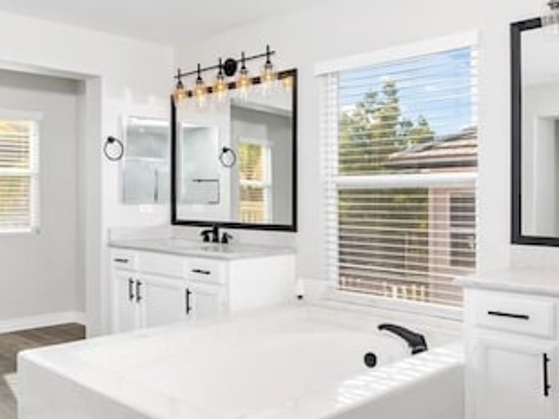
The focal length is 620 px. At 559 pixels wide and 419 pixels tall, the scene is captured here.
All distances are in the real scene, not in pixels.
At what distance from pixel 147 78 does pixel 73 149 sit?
4.98ft

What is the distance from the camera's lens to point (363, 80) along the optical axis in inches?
144

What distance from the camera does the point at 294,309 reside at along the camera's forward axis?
3596 millimetres

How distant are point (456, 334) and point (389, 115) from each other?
1.28 metres

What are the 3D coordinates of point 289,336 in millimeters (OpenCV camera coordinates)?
(54, 673, 3242)

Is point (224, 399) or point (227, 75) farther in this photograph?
point (227, 75)

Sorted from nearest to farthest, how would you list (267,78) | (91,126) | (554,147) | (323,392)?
1. (323,392)
2. (554,147)
3. (267,78)
4. (91,126)

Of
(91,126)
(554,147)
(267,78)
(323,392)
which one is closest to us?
(323,392)

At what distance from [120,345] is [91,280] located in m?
2.24

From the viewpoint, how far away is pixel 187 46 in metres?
4.95

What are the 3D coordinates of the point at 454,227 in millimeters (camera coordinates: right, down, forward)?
(920, 96, 3217)

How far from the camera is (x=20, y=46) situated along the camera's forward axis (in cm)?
424

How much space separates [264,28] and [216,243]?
1550mm

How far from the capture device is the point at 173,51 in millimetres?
5087

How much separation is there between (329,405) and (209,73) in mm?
3324

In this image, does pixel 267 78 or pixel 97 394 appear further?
pixel 267 78

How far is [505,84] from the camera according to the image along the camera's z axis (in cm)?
297

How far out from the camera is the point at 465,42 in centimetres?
311

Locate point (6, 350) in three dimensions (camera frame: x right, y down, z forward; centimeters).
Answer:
(-219, 114, 493)

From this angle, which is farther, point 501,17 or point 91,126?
point 91,126

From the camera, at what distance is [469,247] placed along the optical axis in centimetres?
314

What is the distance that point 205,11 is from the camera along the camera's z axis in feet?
13.4

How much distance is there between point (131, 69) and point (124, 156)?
692 mm
